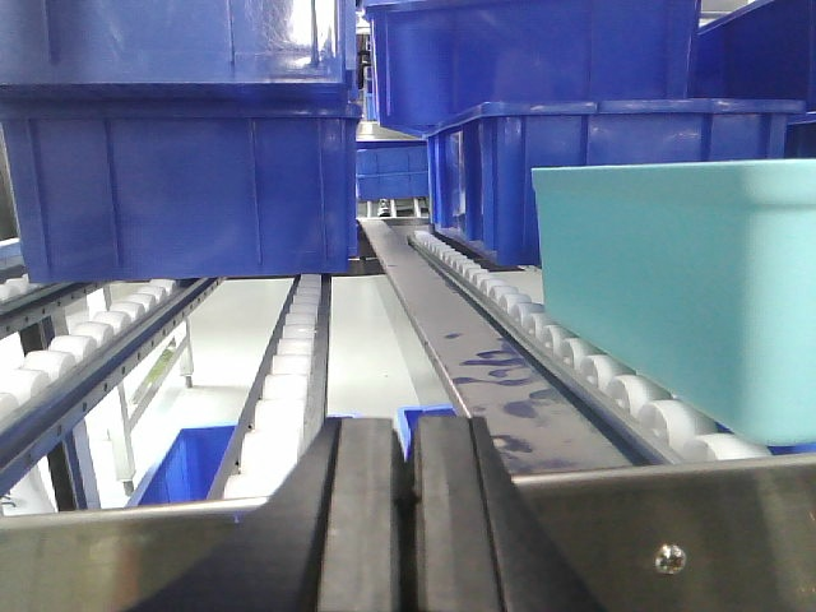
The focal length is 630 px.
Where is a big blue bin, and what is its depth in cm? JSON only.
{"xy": [179, 191], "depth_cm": 60.8}
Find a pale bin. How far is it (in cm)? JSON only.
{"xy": [690, 292], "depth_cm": 27.9}
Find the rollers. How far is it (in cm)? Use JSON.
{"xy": [287, 383], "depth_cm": 36.4}
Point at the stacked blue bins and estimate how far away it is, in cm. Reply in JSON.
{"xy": [599, 152], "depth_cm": 64.7}
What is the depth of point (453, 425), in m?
0.10
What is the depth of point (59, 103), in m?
0.57
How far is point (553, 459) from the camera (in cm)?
24.1
